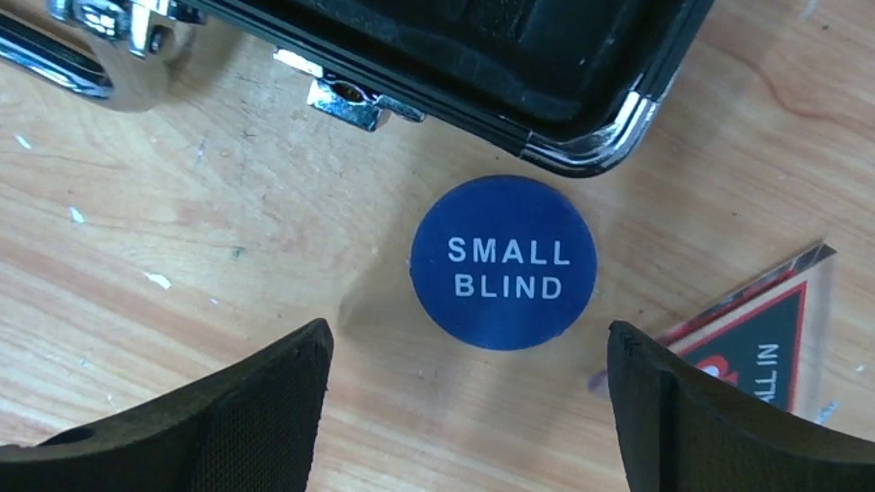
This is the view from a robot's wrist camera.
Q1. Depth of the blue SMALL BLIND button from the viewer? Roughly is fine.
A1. 14 centimeters, roughly.

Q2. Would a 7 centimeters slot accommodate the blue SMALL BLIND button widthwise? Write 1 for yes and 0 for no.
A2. 1

